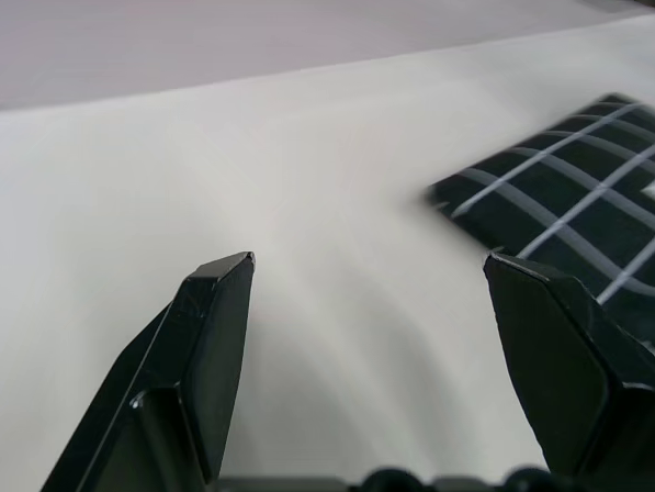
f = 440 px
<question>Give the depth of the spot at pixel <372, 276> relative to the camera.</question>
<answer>Approximately 7.1 in.</answer>
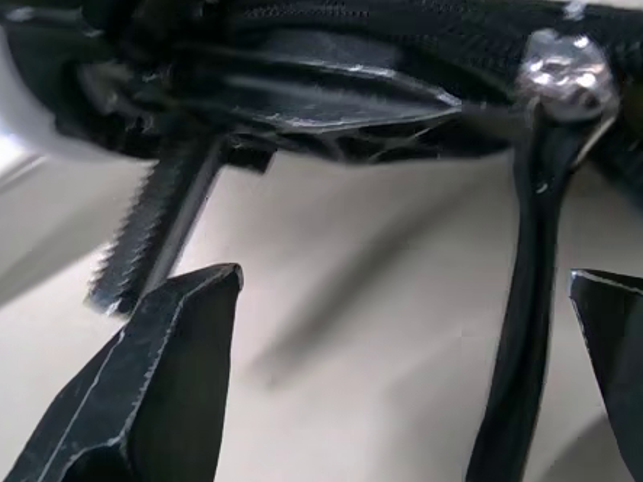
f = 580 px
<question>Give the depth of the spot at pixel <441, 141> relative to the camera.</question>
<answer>Approximately 3.7 in.</answer>
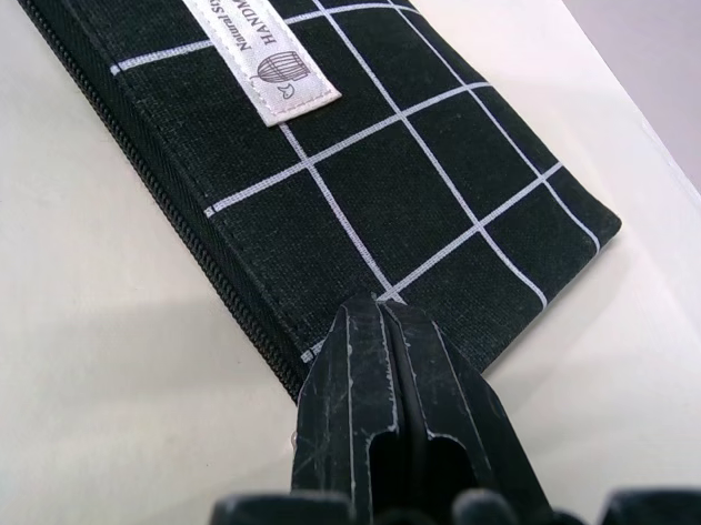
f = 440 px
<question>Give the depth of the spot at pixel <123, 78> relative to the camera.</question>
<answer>Approximately 4.0 in.</answer>
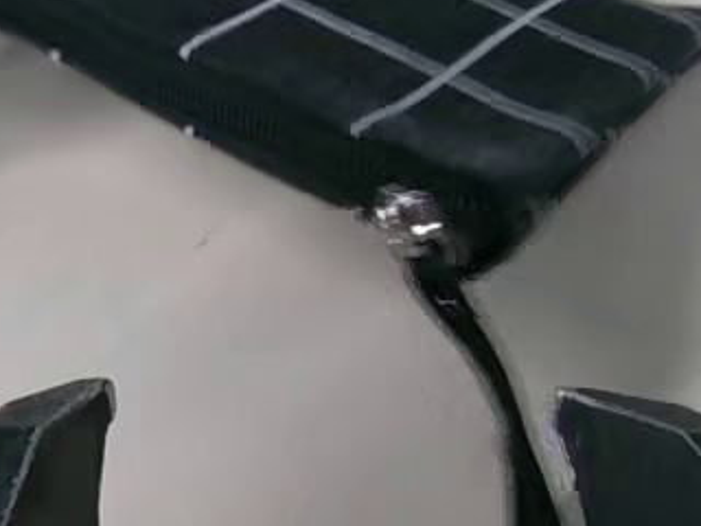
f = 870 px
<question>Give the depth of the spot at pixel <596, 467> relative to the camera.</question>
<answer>Approximately 3.8 in.</answer>
